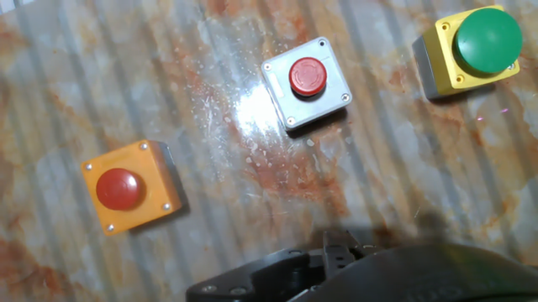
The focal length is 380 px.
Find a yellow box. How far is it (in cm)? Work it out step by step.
Position in the image: (139, 158)
Edges: (116, 149), (144, 222)
Size in pixels = √((144 - 116)² + (222 - 149)²) = 78 px
Real size ≈ 7.8 cm
Distance from the camera = focal length × real size / size in pixels = 380 × 7.8 / 78 = 38.0 cm
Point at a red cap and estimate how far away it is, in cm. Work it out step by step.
Position in the image: (307, 71)
Edges: (308, 57), (308, 96)
Size in pixels = 96 - 57 = 39 px
Real size ≈ 3.5 cm
Distance from the camera = focal length × real size / size in pixels = 380 × 3.5 / 39 = 34.1 cm
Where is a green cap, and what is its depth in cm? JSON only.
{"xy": [488, 41], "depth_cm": 35.2}
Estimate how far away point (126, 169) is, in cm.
37.8
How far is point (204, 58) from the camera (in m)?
0.445
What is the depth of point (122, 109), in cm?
44.6
